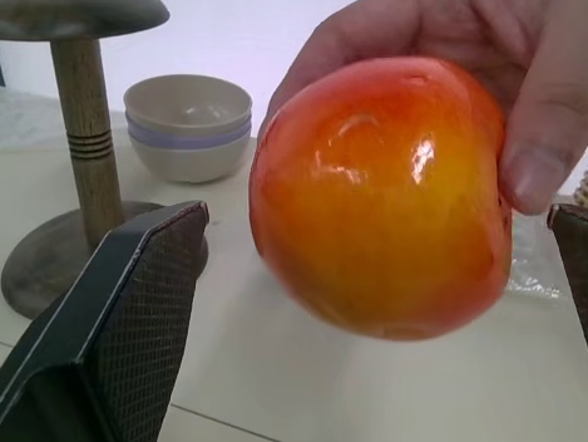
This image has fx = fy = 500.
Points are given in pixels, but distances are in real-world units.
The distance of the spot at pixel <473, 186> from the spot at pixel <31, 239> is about 417 millimetres.
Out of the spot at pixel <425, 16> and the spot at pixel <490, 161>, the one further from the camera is the spot at pixel <425, 16>.
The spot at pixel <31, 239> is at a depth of 424 millimetres.
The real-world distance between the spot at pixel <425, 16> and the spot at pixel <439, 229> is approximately 100 millimetres.
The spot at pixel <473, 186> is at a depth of 96 millimetres.
